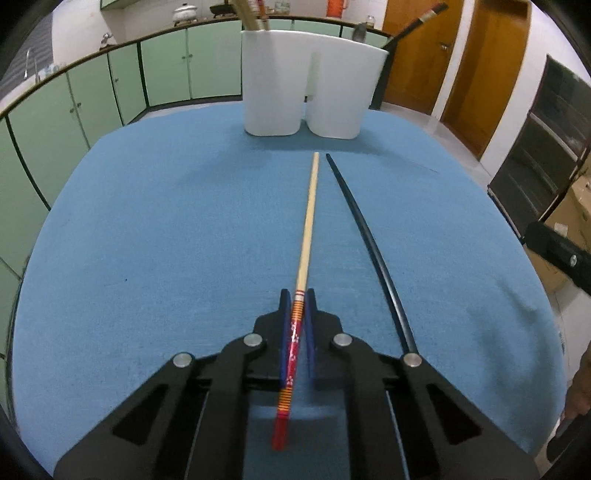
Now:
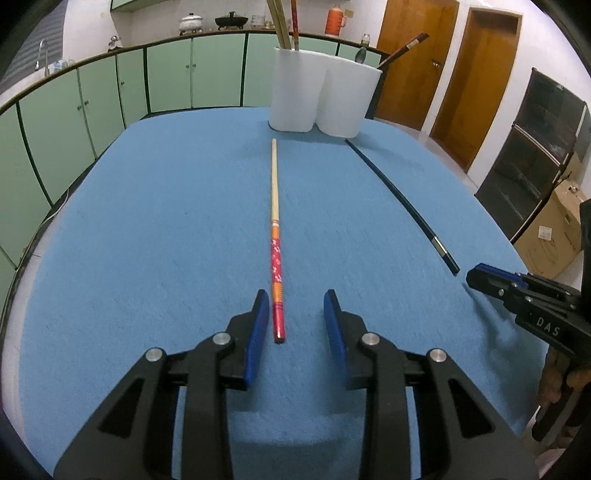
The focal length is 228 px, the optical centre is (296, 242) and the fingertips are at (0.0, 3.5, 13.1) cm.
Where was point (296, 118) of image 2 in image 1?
[277, 118]
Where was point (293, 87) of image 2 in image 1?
[269, 78]
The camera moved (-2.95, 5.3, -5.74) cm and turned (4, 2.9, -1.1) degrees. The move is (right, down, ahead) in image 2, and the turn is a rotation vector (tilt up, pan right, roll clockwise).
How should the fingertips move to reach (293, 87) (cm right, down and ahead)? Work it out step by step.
In image 1: (269, 78)
Lens distortion: too large to triangulate
Estimated depth ≈ 24.6 cm
Right of the camera ≈ -0.4 cm
Down from the camera ≈ -20.1 cm
Offset = (right, down, depth) - fingertips = (-0.4, -20.1, 24.6) - (0.0, 3.5, 13.1) = (-0.4, -23.6, 11.5) cm
Between the fingers? no
